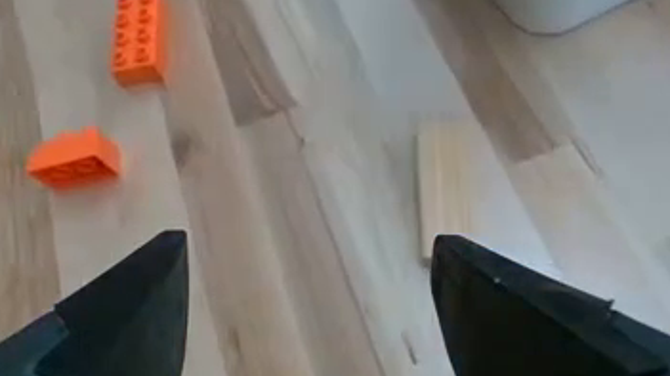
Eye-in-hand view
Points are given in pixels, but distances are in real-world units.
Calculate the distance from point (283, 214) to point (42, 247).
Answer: 0.16 metres.
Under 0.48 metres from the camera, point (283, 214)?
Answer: Yes.
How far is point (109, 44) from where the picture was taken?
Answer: 0.43 metres.
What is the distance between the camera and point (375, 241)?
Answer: 0.34 metres.
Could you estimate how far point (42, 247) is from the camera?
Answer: 0.37 metres.
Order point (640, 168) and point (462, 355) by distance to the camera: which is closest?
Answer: Point (462, 355).
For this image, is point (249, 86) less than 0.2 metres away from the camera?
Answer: No.
